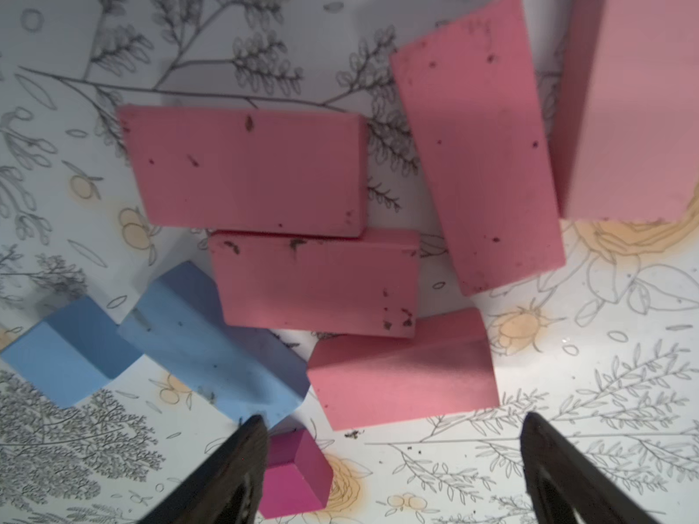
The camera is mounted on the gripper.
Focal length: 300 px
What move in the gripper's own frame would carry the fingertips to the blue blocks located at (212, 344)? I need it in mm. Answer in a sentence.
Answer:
In the gripper's own frame, the offset from the fingertips to the blue blocks located at (212, 344) is 58 mm left, 22 mm up and 12 mm forward.
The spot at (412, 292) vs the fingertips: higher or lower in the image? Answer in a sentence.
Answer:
In the image, the spot at (412, 292) appears higher than the fingertips.
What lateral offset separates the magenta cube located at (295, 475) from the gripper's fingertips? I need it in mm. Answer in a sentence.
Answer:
The TCP must translate sideways to align with the magenta cube located at (295, 475), by 38 mm left.
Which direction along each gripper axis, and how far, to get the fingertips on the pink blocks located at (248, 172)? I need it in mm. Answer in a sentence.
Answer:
Measured from the fingertips in the end effector's frame, the pink blocks located at (248, 172) lies 36 mm left, 73 mm up and 14 mm forward.
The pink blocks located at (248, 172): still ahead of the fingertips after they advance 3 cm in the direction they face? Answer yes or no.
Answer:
No
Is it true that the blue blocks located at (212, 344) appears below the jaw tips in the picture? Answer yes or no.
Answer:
No.
